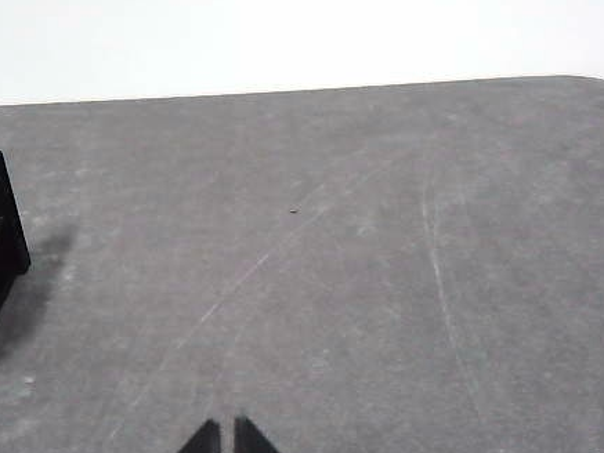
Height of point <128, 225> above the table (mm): 0
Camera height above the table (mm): 208
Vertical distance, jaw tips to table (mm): 115
